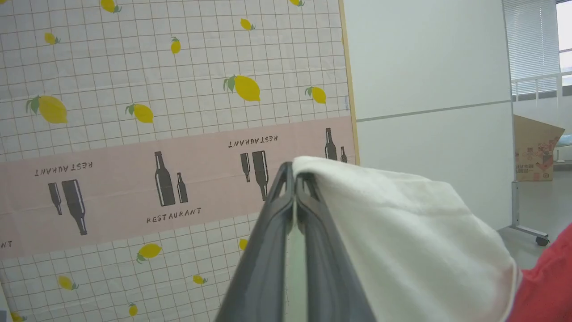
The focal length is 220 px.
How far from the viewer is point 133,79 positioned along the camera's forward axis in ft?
2.26

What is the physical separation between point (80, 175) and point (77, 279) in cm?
37.9

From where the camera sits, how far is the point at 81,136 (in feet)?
2.22

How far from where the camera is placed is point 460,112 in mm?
1108

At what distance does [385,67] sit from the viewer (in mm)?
1007

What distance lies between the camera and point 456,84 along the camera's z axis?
110.4 centimetres

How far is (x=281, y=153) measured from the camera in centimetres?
79.7

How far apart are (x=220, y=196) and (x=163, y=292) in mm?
417

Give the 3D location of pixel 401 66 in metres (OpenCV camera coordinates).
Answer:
(0.559, -0.412, 1.031)

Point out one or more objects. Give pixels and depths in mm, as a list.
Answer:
- lemon-print screen (134, 90): 692 mm

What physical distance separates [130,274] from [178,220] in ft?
0.87

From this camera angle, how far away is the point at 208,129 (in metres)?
0.74

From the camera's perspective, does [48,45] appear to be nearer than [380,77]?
Yes

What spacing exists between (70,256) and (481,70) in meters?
2.00

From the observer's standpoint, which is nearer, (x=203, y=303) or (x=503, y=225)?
(x=203, y=303)

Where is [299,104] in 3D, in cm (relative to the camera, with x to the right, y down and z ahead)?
(5.1, -17.7, 79.6)

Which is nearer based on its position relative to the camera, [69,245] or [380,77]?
[69,245]

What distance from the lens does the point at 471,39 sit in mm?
1049
